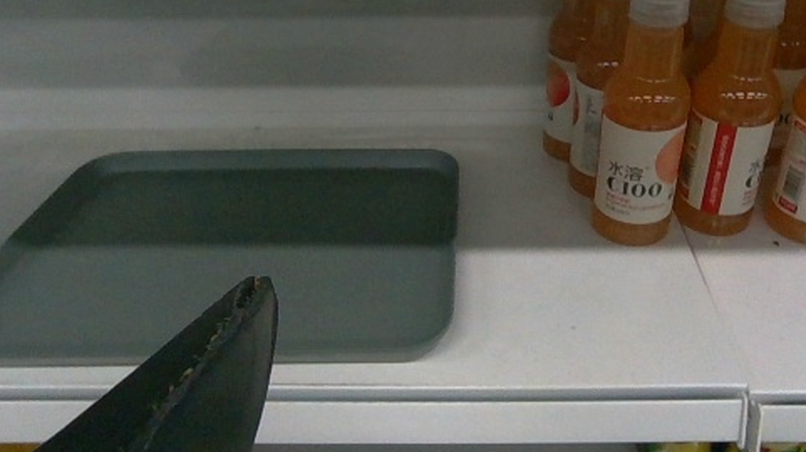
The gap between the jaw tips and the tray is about 16 inches.
